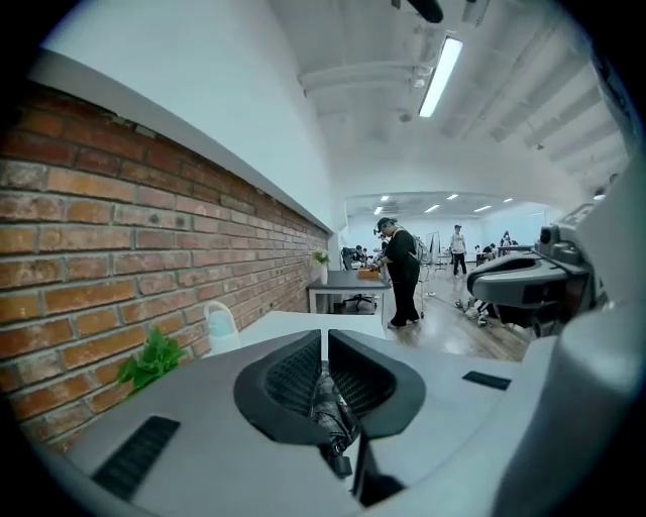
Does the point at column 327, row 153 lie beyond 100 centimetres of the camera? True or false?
True
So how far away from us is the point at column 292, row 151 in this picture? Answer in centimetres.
Approximately 95.1 centimetres
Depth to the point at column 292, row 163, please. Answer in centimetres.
Approximately 94.7 centimetres
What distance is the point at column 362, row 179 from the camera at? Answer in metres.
Approximately 2.783 metres
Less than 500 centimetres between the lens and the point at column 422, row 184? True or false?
True
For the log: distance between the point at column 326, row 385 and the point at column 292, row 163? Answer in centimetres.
Approximately 116.4 centimetres
